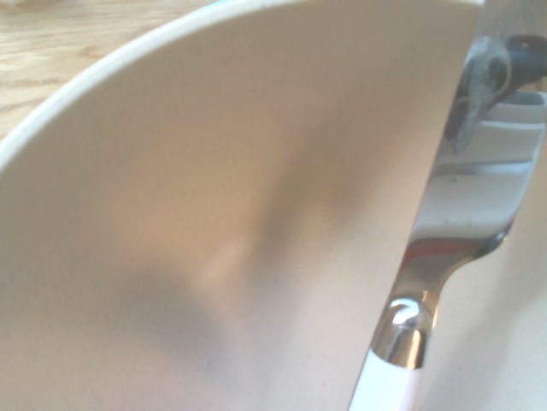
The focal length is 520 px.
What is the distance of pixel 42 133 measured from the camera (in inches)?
4.25

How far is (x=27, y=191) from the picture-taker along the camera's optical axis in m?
0.113

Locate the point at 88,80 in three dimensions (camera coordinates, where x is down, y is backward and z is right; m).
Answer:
(-0.024, -0.105, -0.037)

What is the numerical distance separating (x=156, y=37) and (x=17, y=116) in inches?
4.43

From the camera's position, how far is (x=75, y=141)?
115mm

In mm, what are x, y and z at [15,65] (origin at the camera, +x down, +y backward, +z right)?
(-50, -195, -97)

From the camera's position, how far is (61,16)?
0.663ft

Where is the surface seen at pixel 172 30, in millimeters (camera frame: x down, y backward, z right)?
(-34, -103, -20)

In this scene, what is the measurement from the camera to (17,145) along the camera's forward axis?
10.6 centimetres

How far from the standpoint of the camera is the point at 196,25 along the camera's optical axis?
0.340 ft

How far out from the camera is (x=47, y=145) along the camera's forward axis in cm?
11.1

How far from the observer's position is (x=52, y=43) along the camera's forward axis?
19.9cm

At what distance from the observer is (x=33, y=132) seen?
0.107 metres
